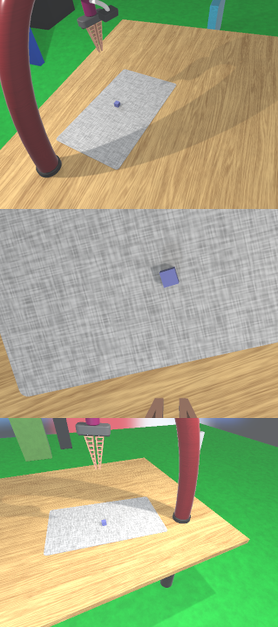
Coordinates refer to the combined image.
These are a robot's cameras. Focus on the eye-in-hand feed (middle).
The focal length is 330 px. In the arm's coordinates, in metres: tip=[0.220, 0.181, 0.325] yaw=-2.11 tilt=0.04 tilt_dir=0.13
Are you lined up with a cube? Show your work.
Cube: at (168, 277)
Going straight down, the gripper lands at: (177, 293)
Gap right in the image ≈ -0.011 m
Gap up in the image ≈ 0.026 m
Image right, in the arm's axes = (cos(yaw), sin(yaw)) = (cos(-2.11), sin(-2.11)) = (-0.513, -0.858)
Image up, in the arm's axes = (-sin(yaw), cos(yaw)) = (0.858, -0.513)
Move = gap right × image right + gap up × image up = -0.011 × (-0.513, -0.858) + 0.026 × (0.858, -0.513) = (0.028, -0.004) m
New position = tip + move = (0.220, 0.181) + (0.028, -0.004) = (0.248, 0.177) m
Length of the move = √(0.028² + (-0.004)²) = 0.028 m
Lined up (within 0.02 m)? 0.028 ≥ 0.02, so no
